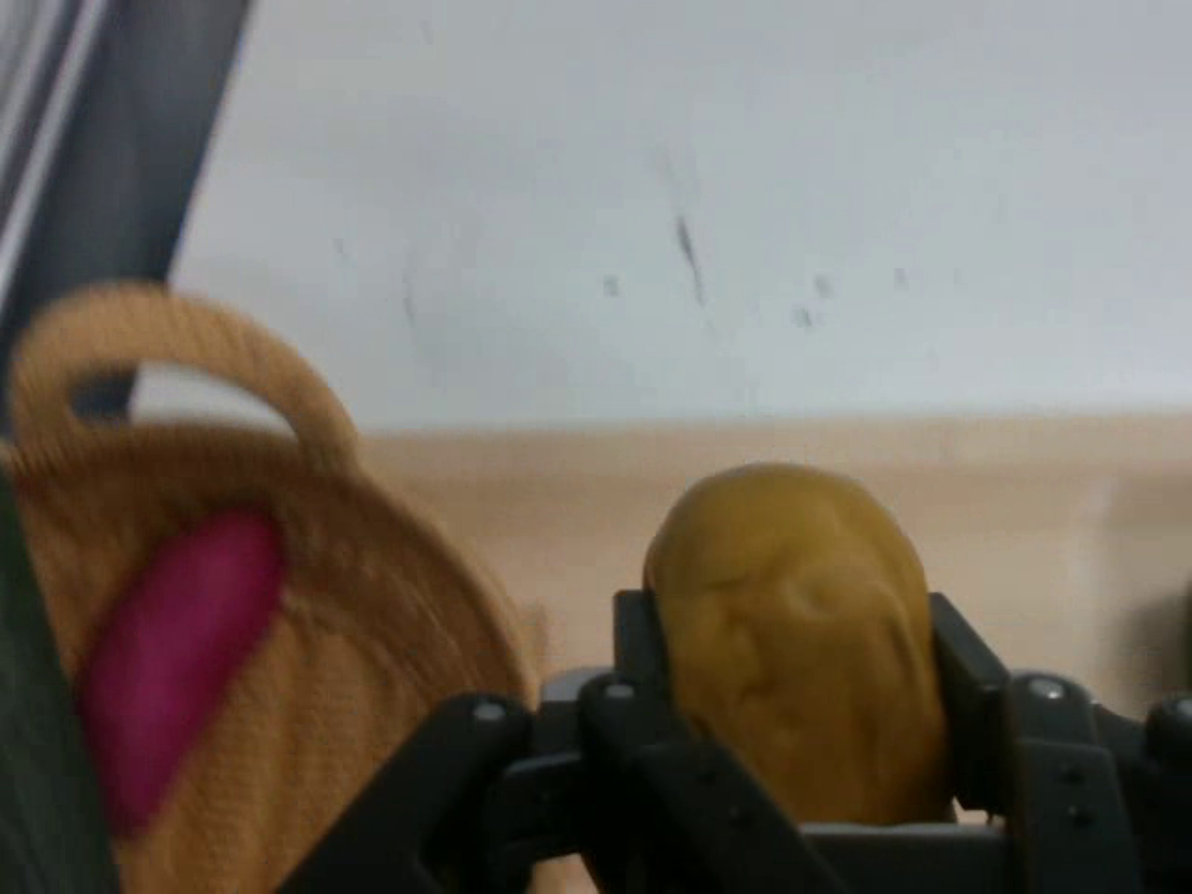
What is the direct line distance between the magenta sweet potato seen at x=176, y=654 and the wicker basket seen at x=373, y=654?
Answer:
6.2 cm
How wide is the magenta sweet potato seen at x=176, y=654 from the gripper's point of view?
Answer:
4.4 cm
From the camera, how far is the yellow-brown potato seen at x=799, y=634?
Answer:
15.0 cm
